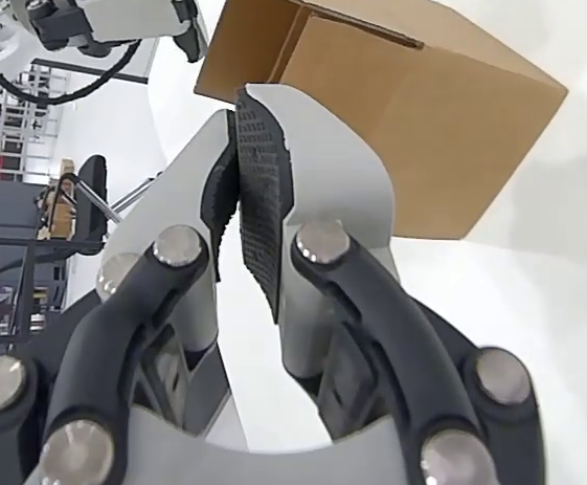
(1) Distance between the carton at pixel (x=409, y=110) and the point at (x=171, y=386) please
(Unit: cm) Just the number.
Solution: 12.0
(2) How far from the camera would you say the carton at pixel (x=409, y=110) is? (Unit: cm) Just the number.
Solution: 16.6
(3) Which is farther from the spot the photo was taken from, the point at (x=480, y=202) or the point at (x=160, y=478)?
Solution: point at (x=480, y=202)
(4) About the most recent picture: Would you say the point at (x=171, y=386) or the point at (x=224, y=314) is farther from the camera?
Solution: point at (x=224, y=314)
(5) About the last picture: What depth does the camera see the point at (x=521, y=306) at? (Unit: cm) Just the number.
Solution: 21.0
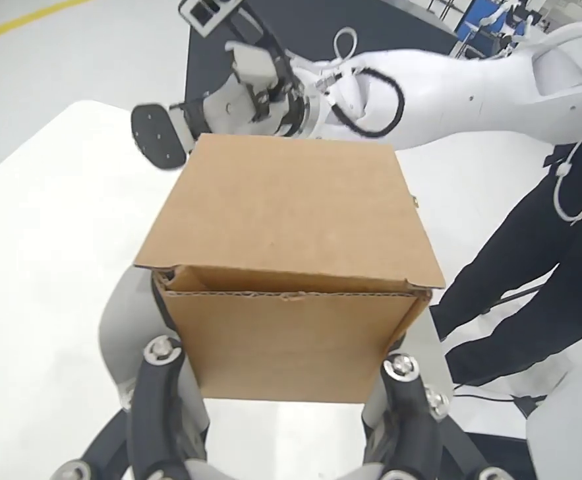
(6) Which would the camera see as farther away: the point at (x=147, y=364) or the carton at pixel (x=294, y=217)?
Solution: carton at pixel (x=294, y=217)
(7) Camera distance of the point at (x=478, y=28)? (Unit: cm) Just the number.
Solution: 537.1
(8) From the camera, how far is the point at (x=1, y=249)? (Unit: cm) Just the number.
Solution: 32.6
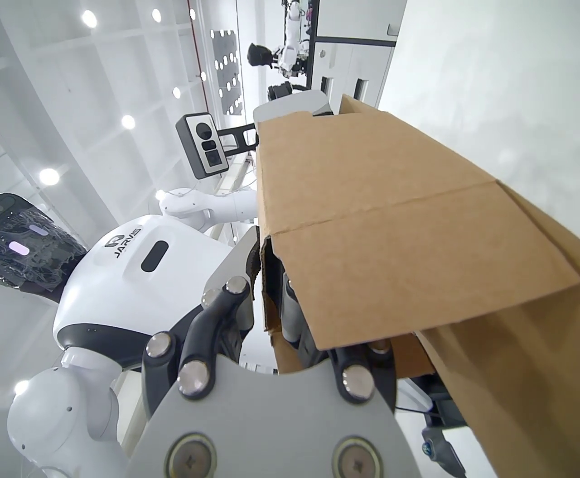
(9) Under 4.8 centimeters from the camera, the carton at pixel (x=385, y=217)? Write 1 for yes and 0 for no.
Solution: 0
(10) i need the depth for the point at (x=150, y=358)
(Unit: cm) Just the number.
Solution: 6.7
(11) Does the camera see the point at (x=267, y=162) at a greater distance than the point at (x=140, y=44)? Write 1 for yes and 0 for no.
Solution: 0
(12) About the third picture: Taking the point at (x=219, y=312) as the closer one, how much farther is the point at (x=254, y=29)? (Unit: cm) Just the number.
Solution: 550.3
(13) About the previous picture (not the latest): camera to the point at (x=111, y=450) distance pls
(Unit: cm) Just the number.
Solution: 7.0
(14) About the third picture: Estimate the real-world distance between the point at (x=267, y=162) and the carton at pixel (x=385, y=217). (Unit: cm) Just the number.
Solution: 5.5
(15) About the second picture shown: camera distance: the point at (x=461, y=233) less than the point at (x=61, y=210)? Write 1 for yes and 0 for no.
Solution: 0
